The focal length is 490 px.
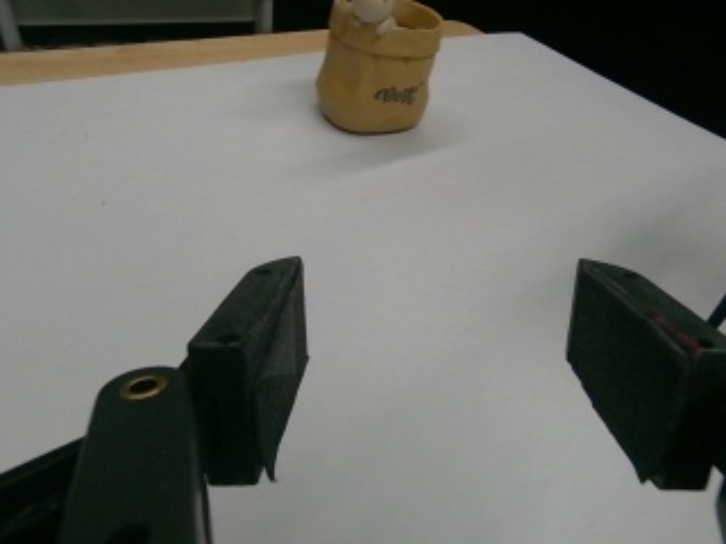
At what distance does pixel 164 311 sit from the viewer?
227mm

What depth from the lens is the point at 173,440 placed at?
0.202ft

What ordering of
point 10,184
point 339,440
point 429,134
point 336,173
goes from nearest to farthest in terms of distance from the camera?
point 339,440 → point 10,184 → point 336,173 → point 429,134

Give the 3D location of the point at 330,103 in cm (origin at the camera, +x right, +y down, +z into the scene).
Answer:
(-2.3, -12.2, 35.8)

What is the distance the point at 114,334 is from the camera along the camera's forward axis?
8.47 inches

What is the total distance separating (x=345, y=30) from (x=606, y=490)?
0.301 metres

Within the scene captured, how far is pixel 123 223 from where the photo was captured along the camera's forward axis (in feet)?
0.864

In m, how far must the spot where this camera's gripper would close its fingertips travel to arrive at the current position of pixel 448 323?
0.140

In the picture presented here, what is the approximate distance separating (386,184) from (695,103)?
0.524 meters

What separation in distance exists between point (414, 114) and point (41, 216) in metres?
0.249

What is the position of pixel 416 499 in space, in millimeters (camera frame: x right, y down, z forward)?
(20, 85, 183)

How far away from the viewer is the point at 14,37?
1.359 metres

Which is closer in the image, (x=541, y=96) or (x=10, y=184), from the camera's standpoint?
(x=10, y=184)

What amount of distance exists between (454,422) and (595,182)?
263 millimetres

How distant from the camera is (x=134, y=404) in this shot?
0.068 m

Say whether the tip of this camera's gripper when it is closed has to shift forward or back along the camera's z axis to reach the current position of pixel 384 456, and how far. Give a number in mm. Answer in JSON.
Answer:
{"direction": "forward", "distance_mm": 81}

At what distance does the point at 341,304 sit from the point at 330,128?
17.5cm

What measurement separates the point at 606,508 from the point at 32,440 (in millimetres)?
216

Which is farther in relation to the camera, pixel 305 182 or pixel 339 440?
pixel 305 182

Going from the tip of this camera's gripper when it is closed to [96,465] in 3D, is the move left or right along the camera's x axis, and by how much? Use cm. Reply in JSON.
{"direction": "left", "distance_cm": 4.7}

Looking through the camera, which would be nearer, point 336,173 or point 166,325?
point 166,325

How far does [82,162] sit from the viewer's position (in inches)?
11.60

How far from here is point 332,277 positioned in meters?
0.260

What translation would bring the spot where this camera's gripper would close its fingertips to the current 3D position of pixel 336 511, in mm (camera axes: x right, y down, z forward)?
(-25, 78, 63)

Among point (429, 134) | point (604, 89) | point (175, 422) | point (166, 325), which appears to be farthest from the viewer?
point (604, 89)

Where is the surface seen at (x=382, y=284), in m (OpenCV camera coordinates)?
(0.011, 0.007, 0.262)

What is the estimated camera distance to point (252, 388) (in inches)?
2.93
